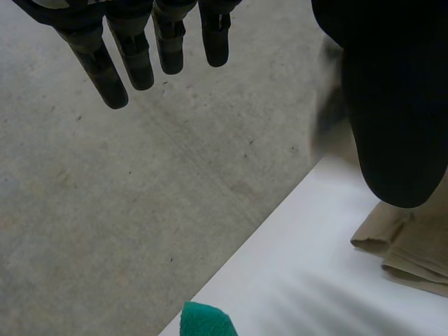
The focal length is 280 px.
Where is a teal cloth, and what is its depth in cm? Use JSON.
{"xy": [203, 323], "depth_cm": 26.9}
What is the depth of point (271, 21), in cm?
76.3
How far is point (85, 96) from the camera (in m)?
0.641
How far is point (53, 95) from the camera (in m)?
0.626
